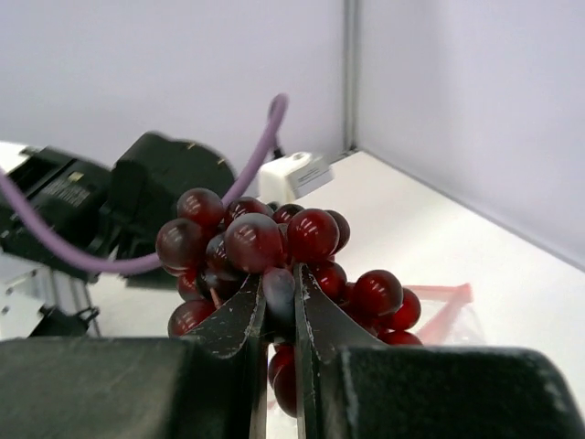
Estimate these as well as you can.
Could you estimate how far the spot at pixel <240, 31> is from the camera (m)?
0.693 m
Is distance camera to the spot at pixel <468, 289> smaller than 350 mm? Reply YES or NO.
NO
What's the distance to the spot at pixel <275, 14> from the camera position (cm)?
71.4 cm
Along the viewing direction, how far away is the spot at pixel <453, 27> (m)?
0.634 m
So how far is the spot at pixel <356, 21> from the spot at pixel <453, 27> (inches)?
9.8 in
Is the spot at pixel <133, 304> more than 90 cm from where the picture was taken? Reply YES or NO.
NO
